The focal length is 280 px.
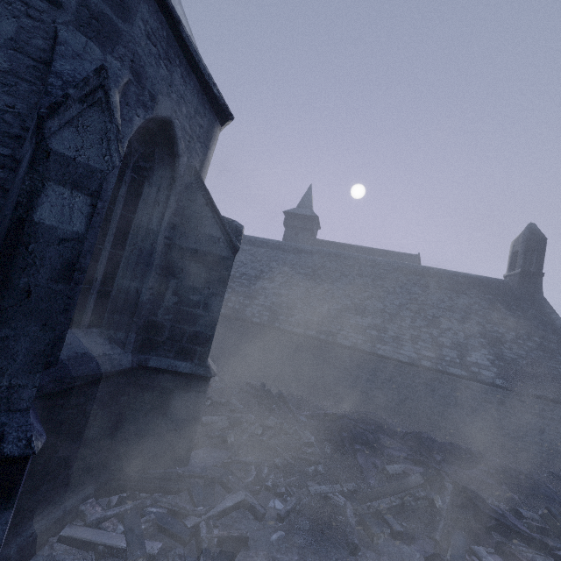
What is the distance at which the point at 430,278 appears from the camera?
18641 millimetres

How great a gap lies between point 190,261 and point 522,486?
11.3 m

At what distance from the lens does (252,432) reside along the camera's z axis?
24.9ft

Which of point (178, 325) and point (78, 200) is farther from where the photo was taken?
point (178, 325)

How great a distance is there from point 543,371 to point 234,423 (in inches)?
544

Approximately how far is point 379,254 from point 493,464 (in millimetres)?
25502

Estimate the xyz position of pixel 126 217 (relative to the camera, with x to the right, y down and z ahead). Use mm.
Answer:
(-2590, -1055, 4723)

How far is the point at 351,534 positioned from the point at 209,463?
2.79 metres

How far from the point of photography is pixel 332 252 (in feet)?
69.7

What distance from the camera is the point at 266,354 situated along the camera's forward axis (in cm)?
1479

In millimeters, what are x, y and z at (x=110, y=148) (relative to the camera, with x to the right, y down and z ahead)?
(-1546, -1196, 2543)

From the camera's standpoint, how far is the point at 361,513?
5.73 metres

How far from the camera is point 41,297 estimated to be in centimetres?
234

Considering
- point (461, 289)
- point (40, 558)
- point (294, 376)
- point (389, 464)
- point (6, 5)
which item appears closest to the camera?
point (6, 5)

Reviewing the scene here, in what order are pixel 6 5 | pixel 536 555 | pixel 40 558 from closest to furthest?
pixel 6 5
pixel 40 558
pixel 536 555

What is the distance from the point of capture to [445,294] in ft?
56.4

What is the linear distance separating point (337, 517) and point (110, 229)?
6640 millimetres

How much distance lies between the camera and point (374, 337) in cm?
1430

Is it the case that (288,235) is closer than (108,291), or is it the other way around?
(108,291)

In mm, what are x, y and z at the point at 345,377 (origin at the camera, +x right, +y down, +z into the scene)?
(3205, 4753, 13766)

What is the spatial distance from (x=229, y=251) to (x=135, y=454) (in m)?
4.11

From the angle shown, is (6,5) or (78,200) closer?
(78,200)

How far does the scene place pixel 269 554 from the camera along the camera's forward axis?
450 cm
